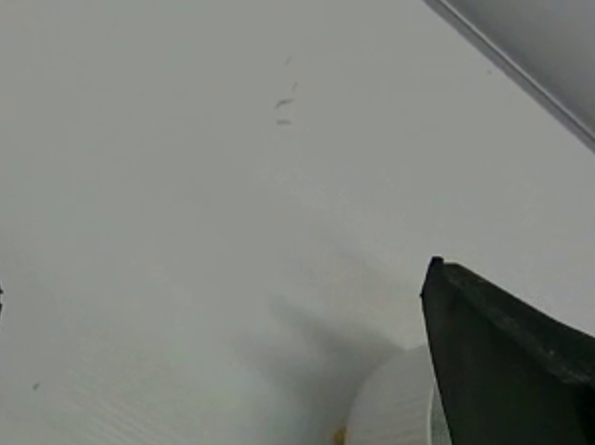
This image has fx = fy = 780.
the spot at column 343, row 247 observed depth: 54.7 centimeters
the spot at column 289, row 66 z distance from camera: 58.5 centimeters
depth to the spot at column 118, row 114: 48.2 centimeters
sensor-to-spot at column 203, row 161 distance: 50.7 centimeters
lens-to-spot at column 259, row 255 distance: 50.5 centimeters
